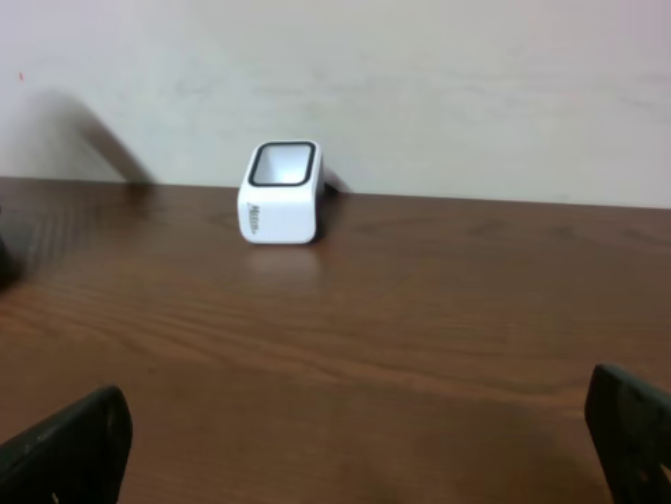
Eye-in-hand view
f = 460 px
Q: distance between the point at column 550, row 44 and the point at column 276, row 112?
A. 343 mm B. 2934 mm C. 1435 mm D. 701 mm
A.

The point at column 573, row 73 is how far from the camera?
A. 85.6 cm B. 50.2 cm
B.

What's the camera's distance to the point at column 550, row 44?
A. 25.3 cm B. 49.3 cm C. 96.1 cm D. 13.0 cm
B.

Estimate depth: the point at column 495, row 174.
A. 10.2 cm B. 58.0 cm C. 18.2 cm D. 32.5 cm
B.

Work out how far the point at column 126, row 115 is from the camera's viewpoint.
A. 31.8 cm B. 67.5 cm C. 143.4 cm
B.

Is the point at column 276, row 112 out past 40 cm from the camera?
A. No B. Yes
B.

